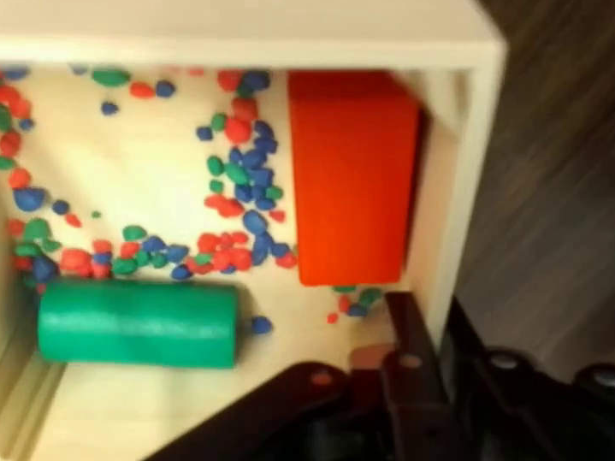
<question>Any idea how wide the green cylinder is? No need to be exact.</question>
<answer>Something like 3 centimetres.</answer>
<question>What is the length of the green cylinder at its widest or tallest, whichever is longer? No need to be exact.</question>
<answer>Roughly 6 centimetres at its longest.</answer>
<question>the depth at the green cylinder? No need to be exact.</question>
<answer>Its depth is about 20 centimetres.</answer>
